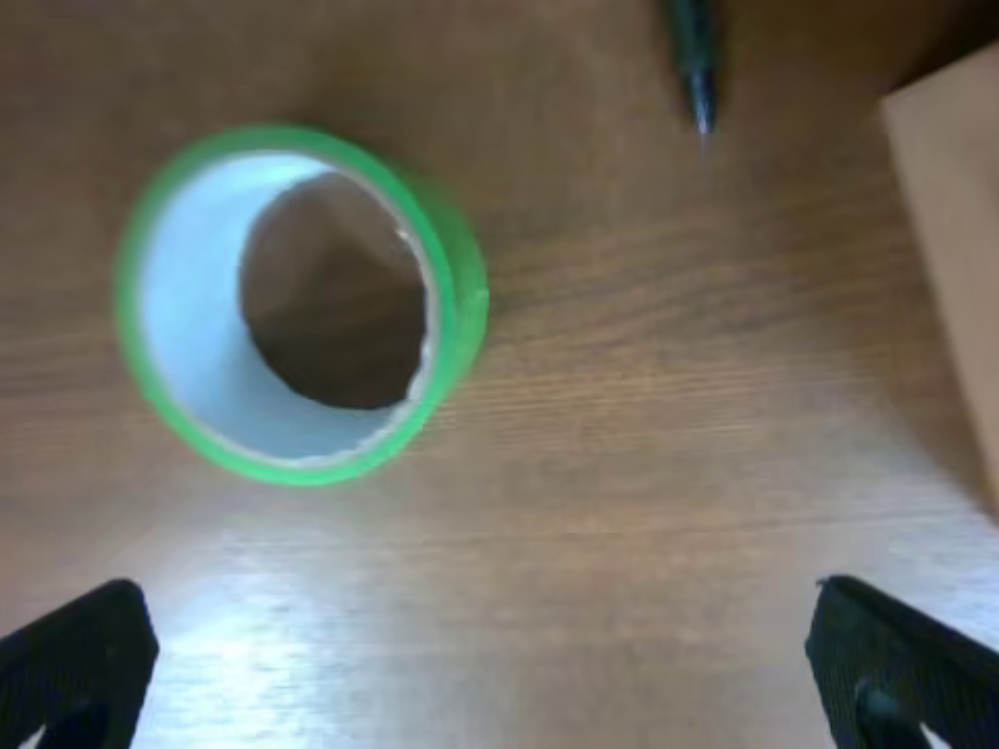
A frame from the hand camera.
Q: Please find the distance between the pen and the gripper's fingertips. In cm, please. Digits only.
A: 15.6
